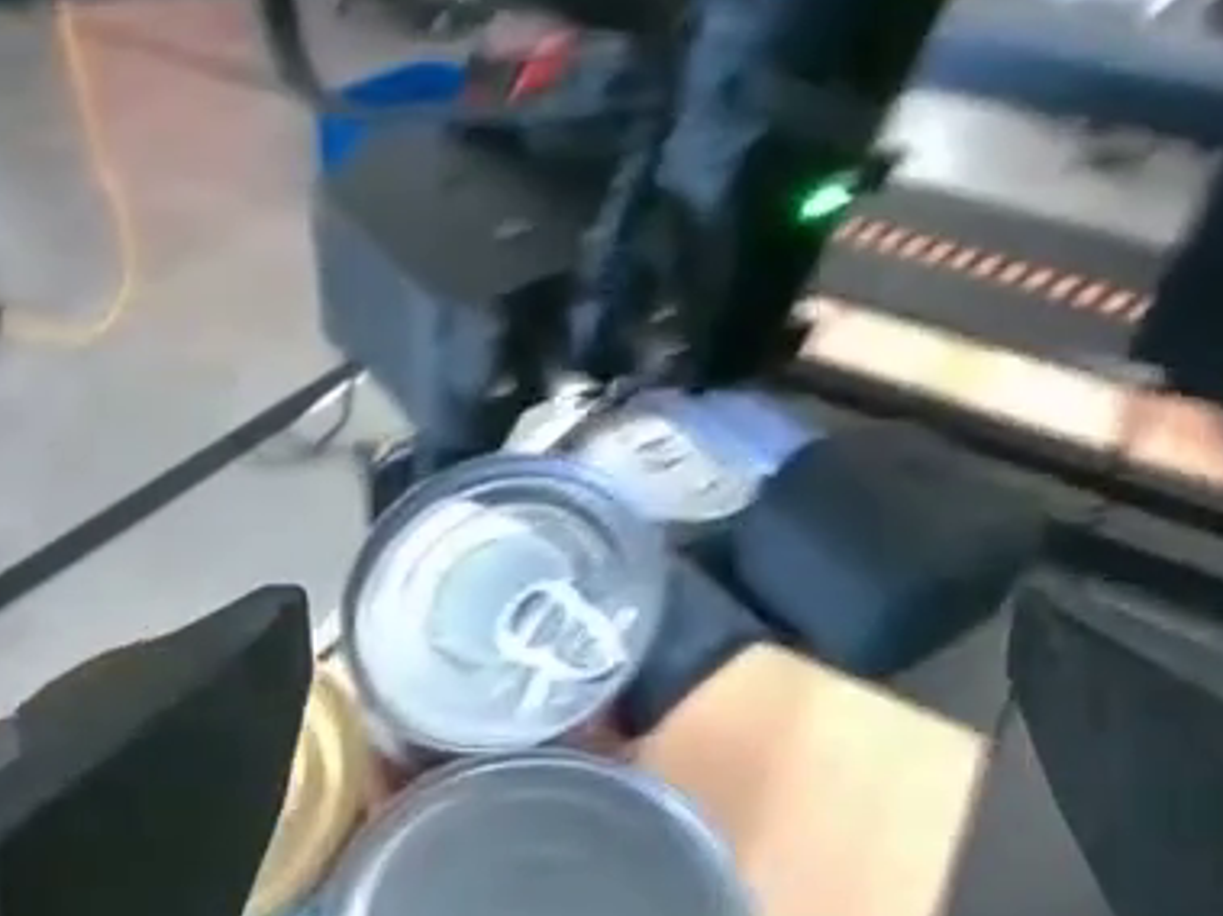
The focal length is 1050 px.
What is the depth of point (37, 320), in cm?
213.9
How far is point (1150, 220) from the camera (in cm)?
282.0
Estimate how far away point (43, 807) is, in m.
0.062
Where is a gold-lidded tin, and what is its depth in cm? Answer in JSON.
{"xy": [314, 836], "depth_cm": 22.0}
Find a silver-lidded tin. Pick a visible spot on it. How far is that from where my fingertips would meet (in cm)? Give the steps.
Where the fingertips would meet: at (667, 628), depth: about 11.0 cm
Silver-lidded tin: at (537, 898), depth: about 21.1 cm
Ahead = object depth - fingertip depth = 21.1 - 11.0 = 10.1 cm
Right of the fingertips: about -1.7 cm
Down from the fingertips: about 7.3 cm
Straight-line distance = sqrt(ahead^2 + right^2 + down^2) = sqrt(10.1^2 + (-1.7)^2 + 7.3^2) = 12.6 cm
